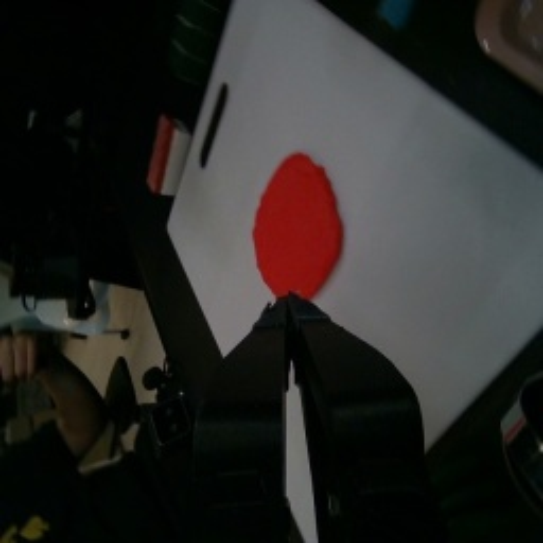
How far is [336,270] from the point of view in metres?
0.260

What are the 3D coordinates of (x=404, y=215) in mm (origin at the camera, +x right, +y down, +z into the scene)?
(88, -29, 221)

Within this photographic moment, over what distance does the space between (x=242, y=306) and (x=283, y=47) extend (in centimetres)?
19.3

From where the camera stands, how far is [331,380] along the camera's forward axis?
0.081m

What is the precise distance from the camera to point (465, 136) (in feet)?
0.639

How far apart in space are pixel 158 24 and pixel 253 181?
354mm

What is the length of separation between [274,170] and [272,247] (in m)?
0.055

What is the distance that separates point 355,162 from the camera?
0.250 meters

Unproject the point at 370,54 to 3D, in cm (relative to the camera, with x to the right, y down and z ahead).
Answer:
(7.3, -12.1, 24.4)

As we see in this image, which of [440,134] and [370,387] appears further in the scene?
[440,134]

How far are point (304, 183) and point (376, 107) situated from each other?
75 millimetres

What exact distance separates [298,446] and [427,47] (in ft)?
0.809

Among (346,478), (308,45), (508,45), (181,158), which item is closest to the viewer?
(346,478)

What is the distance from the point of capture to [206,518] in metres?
0.065

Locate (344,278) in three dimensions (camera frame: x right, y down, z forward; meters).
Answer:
(0.056, 0.004, 0.254)

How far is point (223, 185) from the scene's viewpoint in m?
0.381

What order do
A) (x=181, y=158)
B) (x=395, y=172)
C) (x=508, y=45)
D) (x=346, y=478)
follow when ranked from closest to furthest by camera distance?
1. (x=346, y=478)
2. (x=508, y=45)
3. (x=395, y=172)
4. (x=181, y=158)

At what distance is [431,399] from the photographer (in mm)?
204

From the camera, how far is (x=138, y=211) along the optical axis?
23.01 inches

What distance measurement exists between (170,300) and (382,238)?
335 millimetres

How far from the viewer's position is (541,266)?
168mm

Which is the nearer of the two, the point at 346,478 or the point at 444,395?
the point at 346,478

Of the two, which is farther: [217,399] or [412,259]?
[412,259]
